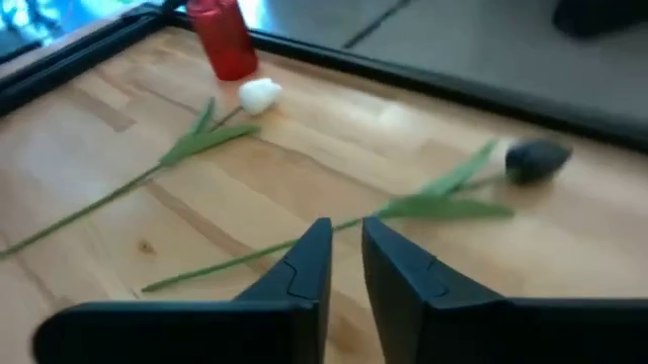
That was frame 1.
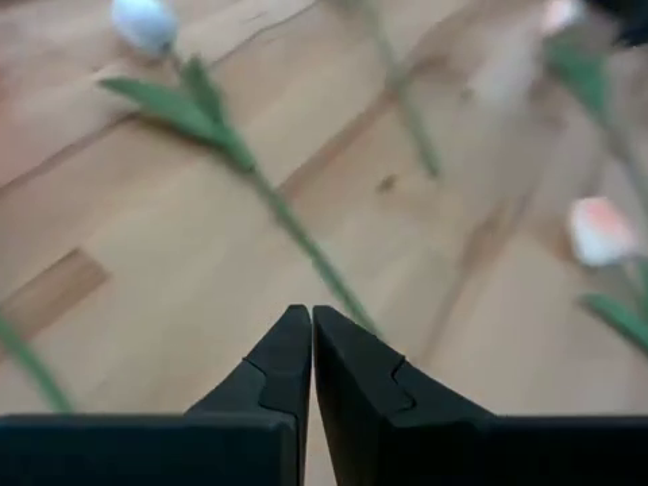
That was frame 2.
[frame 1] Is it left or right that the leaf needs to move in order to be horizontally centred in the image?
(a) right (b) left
(b)
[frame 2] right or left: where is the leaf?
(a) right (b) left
(b)
